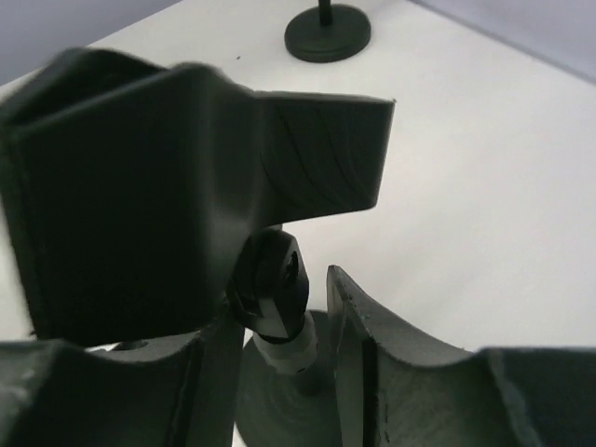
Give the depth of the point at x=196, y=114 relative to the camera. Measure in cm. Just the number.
6.5
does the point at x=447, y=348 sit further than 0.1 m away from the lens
no
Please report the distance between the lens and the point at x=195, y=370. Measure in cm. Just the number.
6.4
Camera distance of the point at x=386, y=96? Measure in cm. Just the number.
41.0
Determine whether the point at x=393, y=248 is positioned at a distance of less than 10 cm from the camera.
no
